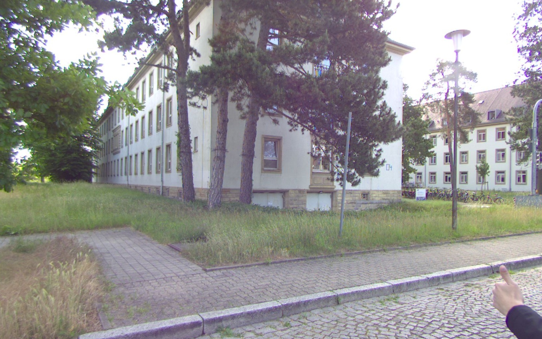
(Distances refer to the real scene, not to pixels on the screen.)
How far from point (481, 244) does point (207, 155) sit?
14486 mm

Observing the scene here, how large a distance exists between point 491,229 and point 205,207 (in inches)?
374

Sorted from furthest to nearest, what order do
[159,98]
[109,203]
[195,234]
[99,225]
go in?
[159,98] > [109,203] > [99,225] > [195,234]

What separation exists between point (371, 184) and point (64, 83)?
24.9 m

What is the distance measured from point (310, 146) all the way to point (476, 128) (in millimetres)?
55899

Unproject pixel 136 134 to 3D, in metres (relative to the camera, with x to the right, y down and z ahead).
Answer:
(-14.07, -3.56, 35.80)

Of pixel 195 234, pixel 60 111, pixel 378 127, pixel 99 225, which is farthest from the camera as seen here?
pixel 378 127

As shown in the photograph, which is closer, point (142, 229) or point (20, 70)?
point (20, 70)

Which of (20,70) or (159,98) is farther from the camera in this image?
(159,98)

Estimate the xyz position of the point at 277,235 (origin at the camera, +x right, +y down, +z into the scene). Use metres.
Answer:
(0.11, 1.31, 7.16)

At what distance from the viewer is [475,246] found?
8.23 metres

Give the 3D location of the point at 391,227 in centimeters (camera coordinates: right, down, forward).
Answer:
(302, 141, 892)

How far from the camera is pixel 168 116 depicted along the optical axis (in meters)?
27.3

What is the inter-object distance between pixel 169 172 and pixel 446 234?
68.2 feet

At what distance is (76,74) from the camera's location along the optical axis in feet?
14.5

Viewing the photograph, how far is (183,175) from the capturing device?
15793 mm

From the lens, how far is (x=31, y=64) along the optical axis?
436 cm

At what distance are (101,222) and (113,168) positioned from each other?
43.2 m

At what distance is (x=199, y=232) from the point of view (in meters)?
7.82

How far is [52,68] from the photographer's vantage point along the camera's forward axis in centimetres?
464

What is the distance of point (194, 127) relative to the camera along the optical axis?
21693mm

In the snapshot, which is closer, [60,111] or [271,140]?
[60,111]

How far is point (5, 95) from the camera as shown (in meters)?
4.24
